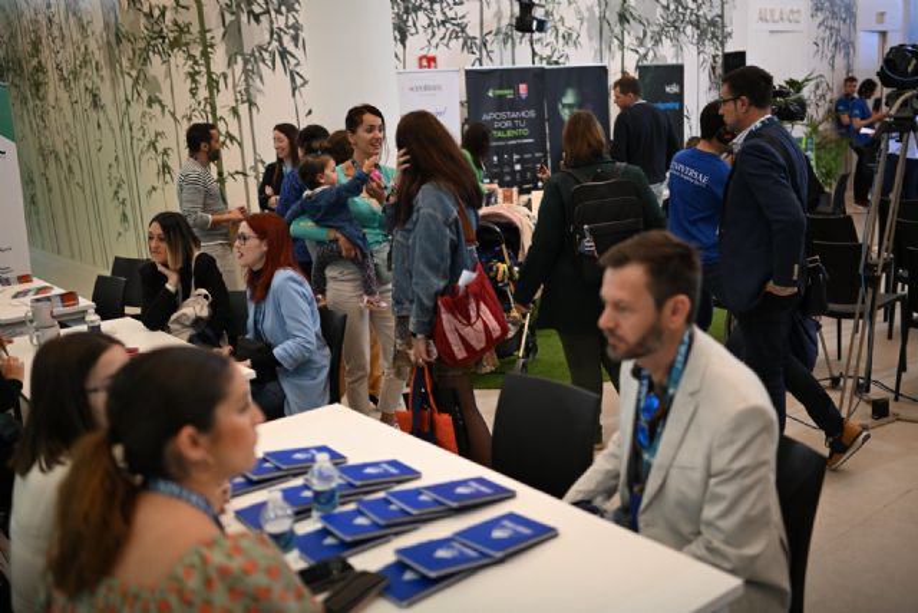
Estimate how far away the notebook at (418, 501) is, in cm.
226.4
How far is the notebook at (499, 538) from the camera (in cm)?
207.6
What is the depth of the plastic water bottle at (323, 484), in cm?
227.9
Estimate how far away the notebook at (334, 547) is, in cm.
209.8
